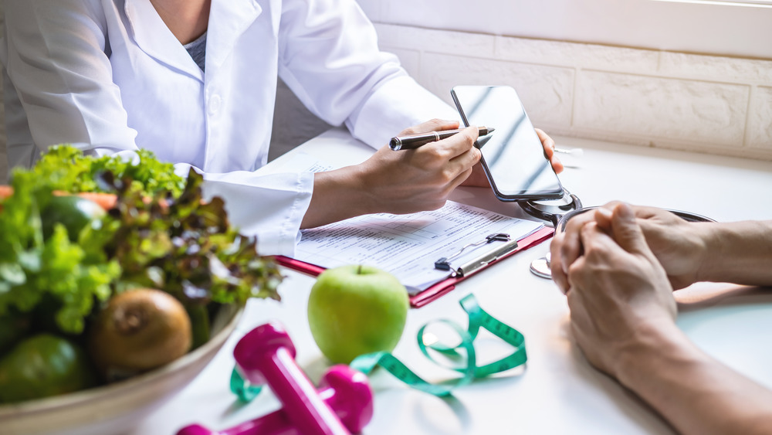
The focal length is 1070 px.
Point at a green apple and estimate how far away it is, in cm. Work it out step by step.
Location: (357, 311)
Opposite edges: (311, 330), (407, 291)
Size in the image = sqrt((407 - 311)^2 + (330 - 291)^2) = 104 px
Physical size ≈ 7.6 cm
Depth = focal length * physical size / size in the image = 1070 * 7.6 / 104 = 78.2 cm
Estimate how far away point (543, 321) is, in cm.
86.8
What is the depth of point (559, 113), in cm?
140.7
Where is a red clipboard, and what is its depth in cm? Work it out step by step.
Location: (435, 287)
Opposite edges: (277, 262), (550, 236)
Size in the image = sqrt((550 - 277)^2 + (262 - 236)^2) = 274 px
Physical size ≈ 24.0 cm
Depth = focal length * physical size / size in the image = 1070 * 24.0 / 274 = 93.7 cm
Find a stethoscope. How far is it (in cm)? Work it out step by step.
Location: (568, 212)
Opposite edges: (526, 212), (713, 220)
Size in the image = sqrt((713 - 526)^2 + (220 - 212)^2) = 187 px
Physical size ≈ 18.8 cm
Depth = focal length * physical size / size in the image = 1070 * 18.8 / 187 = 107.6 cm
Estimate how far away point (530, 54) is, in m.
1.395
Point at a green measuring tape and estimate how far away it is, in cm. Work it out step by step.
Location: (436, 347)
Opposite edges: (232, 391), (524, 338)
Size in the image = sqrt((524 - 232)^2 + (391 - 338)^2) = 297 px
Physical size ≈ 21.9 cm
Depth = focal length * physical size / size in the image = 1070 * 21.9 / 297 = 78.9 cm
